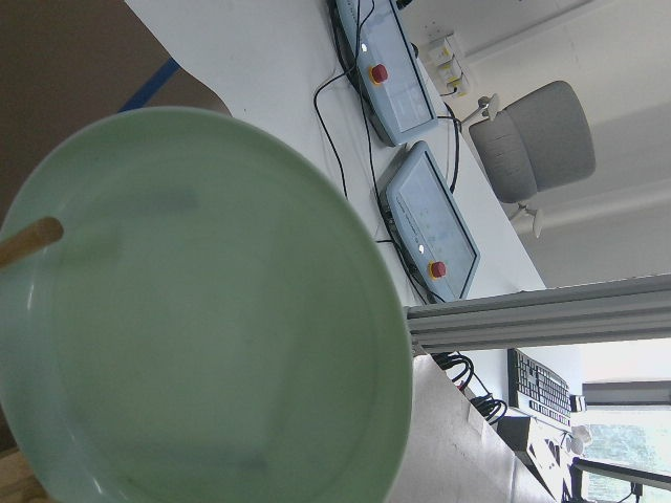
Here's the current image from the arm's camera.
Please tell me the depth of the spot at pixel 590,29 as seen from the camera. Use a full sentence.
Looking through the camera, the spot at pixel 590,29 is about 6.6 feet away.
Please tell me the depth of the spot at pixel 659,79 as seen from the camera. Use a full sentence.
Looking through the camera, the spot at pixel 659,79 is about 6.9 feet away.
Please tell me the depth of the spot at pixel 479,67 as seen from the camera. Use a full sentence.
Looking through the camera, the spot at pixel 479,67 is about 7.5 feet away.
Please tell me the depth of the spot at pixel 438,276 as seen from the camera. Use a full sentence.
Looking through the camera, the spot at pixel 438,276 is about 2.8 feet away.
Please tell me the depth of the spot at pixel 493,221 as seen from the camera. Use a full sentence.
Looking through the camera, the spot at pixel 493,221 is about 4.1 feet away.
